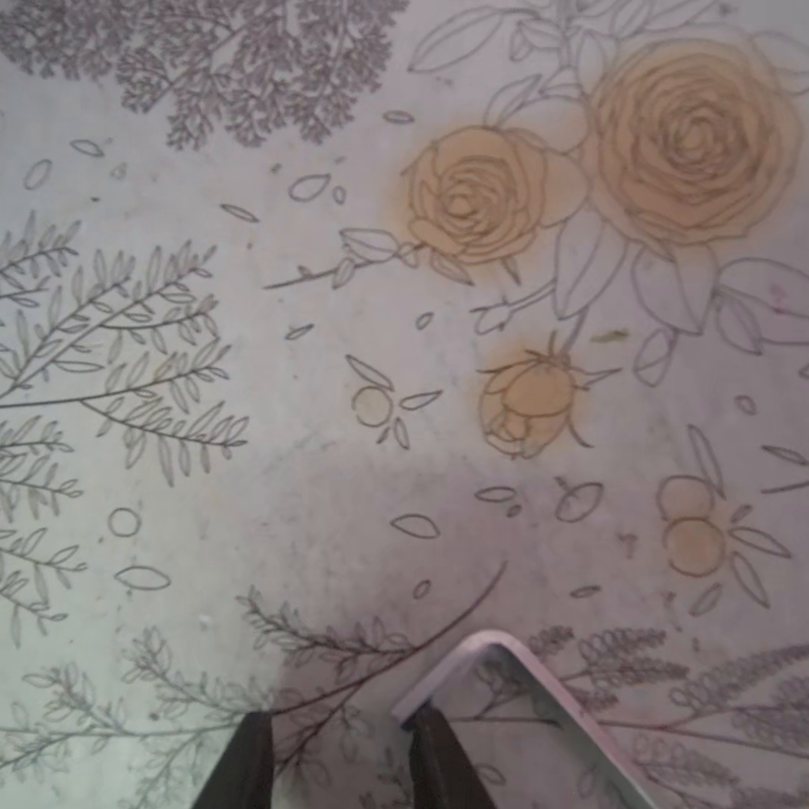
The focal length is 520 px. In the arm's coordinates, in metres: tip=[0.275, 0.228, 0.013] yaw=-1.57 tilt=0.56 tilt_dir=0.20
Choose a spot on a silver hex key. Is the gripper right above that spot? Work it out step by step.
Silver hex key: pixel (443, 671)
Going straight down, the gripper lands at: (339, 731)
Gap right in the picture ≈ 0.020 m
Gap up in the picture ≈ 0.011 m
Picture right, in the arm's axes = (cos(yaw), sin(yaw)) = (cos(-1.57), sin(-1.57)) = (0.001, -1.000)
Picture up, in the arm's axes = (-sin(yaw), cos(yaw)) = (1.000, 0.001)
Move = gap right × picture right + gap up × picture up = 0.020 × (0.001, -1.000) + 0.011 × (1.000, 0.001) = (0.011, -0.020) m
Target = tip + move = (0.275, 0.228) + (0.011, -0.020) = (0.286, 0.208) m
Distance to move = √(0.011² + (-0.020)²) = 0.023 m
Lined up (within 0.02 m)? 0.023 ≥ 0.02, so no
